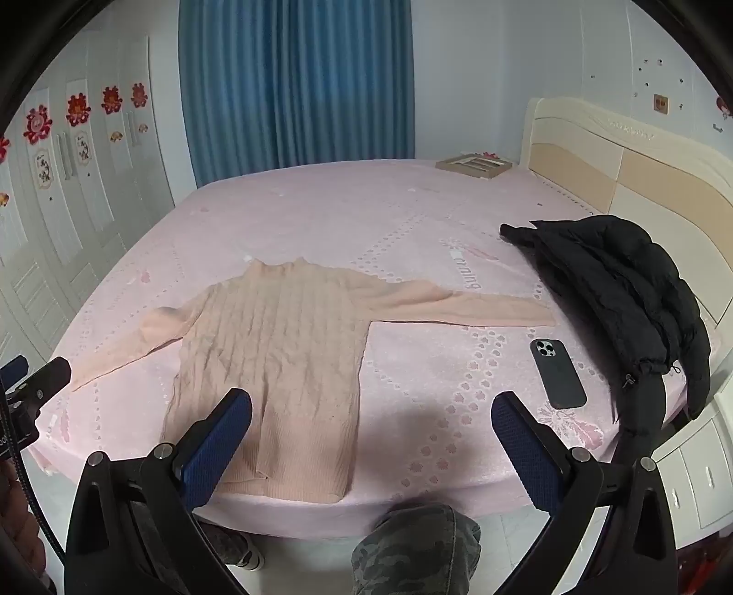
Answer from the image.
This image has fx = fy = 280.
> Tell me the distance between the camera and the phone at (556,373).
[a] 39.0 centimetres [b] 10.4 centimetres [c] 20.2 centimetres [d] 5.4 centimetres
[a]
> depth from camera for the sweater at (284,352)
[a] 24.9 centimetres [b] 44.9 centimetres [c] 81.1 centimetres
[b]
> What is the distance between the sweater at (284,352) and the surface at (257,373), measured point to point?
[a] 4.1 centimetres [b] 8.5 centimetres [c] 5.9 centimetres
[c]
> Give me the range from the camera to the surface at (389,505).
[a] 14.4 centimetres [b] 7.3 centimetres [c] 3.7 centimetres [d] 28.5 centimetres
[d]
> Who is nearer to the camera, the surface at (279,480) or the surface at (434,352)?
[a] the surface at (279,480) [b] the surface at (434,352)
[a]
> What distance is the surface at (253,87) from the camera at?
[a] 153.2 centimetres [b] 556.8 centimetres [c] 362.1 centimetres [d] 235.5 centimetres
[a]
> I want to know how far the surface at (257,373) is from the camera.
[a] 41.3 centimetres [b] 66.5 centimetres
[a]
